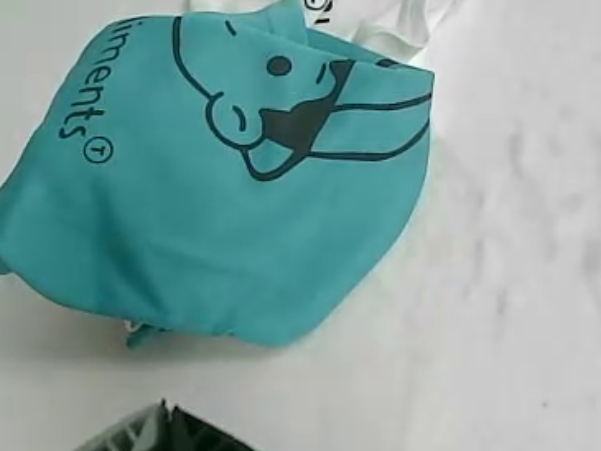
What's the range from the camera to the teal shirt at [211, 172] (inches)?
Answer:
11.7 inches
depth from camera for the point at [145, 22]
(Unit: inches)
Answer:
13.0 inches
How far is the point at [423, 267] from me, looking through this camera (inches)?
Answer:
11.8 inches
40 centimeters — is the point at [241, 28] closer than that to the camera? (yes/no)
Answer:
Yes
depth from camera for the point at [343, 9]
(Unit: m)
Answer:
0.357 meters
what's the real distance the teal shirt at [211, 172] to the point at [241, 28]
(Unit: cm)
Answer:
6.7 centimeters
